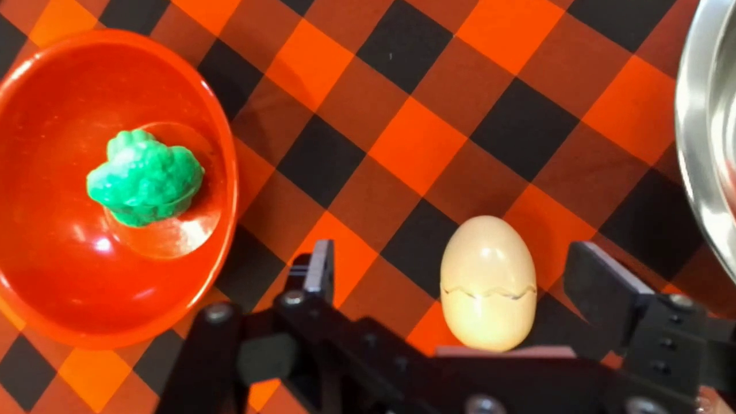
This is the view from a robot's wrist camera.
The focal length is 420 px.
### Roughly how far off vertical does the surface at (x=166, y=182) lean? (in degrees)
30

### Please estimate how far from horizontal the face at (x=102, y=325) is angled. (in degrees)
75

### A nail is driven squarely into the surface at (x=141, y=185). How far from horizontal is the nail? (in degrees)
58

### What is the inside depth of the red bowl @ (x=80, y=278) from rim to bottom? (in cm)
5.5

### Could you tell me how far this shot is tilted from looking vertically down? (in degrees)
12

